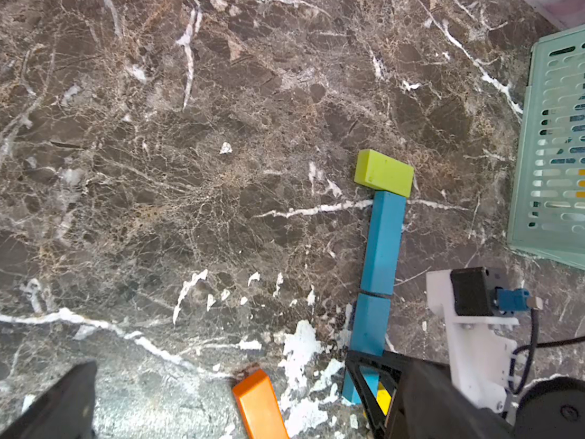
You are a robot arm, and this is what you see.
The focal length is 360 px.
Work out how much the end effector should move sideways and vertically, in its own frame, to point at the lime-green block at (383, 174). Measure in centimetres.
right by 12.4 centimetres, down by 5.6 centimetres

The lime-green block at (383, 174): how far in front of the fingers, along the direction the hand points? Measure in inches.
9.5 inches

